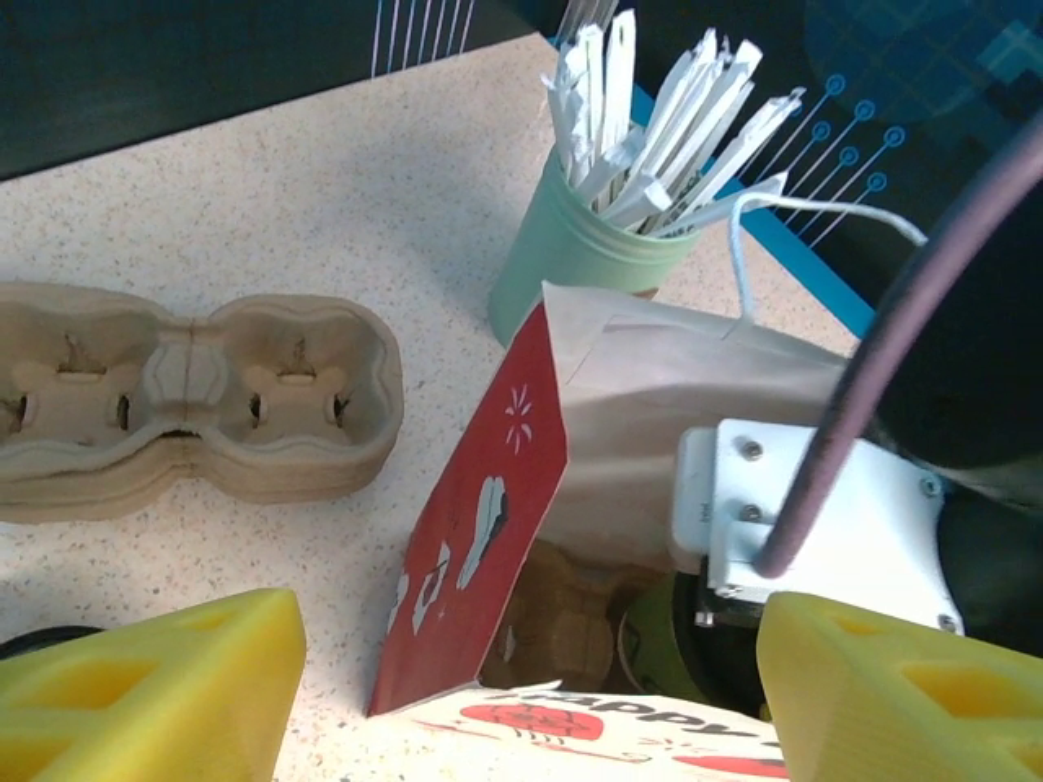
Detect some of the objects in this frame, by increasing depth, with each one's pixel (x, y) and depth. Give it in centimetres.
- black round object: [965, 401], 10.7 cm
- black round object: [721, 658], 25.4 cm
- green cup: [662, 649], 28.6 cm
- red paper bag: [567, 484], 31.2 cm
- cardboard cup carrier: [108, 399], 32.7 cm
- green cup: [561, 240], 38.7 cm

